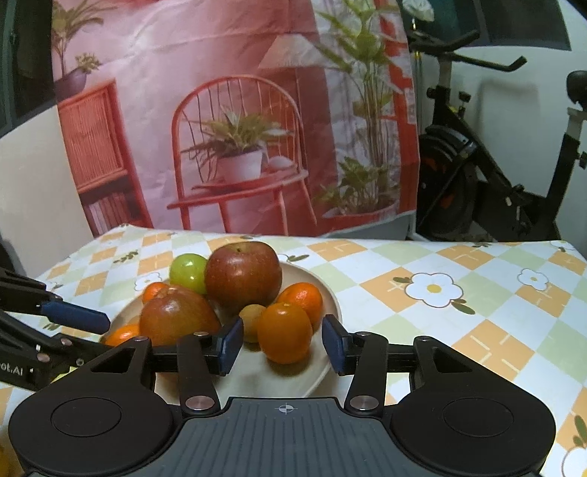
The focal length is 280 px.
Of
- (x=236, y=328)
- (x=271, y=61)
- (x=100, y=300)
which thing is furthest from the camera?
(x=271, y=61)

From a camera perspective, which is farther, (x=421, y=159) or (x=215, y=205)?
(x=421, y=159)

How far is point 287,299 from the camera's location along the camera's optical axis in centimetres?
20.0

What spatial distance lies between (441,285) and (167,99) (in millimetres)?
800

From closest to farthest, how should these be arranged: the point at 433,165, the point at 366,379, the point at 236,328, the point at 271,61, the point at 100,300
the point at 366,379, the point at 236,328, the point at 100,300, the point at 271,61, the point at 433,165

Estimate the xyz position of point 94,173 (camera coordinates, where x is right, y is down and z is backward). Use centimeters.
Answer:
(-58.4, -20.4, -65.7)

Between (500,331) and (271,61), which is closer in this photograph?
(500,331)

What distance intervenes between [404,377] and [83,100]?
0.935 meters

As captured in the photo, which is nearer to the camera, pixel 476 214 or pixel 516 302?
pixel 516 302

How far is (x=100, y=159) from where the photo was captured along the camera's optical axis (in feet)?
2.139

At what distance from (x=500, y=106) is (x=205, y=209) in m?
1.293

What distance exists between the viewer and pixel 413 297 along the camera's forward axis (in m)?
0.227

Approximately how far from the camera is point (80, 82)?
539 mm

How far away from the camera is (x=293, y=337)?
0.141m

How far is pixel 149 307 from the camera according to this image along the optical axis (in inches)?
6.04

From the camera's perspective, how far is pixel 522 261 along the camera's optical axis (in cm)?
24.0

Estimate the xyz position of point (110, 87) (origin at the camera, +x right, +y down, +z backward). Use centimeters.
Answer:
(-51.7, -44.7, -58.6)

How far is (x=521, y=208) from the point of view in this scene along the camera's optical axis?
665 mm

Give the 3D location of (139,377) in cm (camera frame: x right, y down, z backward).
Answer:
(-4.1, 3.6, -5.9)

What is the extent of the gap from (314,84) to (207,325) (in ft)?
2.836

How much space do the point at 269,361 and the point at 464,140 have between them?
3.558ft

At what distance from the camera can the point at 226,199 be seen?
33.50 inches

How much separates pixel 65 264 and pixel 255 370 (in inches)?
19.35
